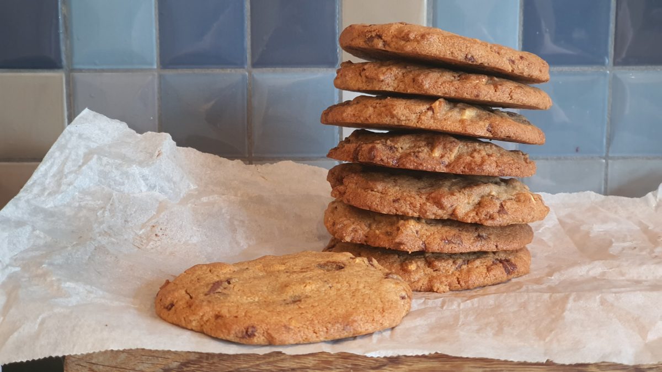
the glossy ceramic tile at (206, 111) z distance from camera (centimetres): 50.0
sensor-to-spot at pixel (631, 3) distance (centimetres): 49.4
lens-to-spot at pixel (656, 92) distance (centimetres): 50.2
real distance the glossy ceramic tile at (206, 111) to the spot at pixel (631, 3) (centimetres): 24.5
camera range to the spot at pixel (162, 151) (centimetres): 45.2
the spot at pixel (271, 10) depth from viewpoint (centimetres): 49.2
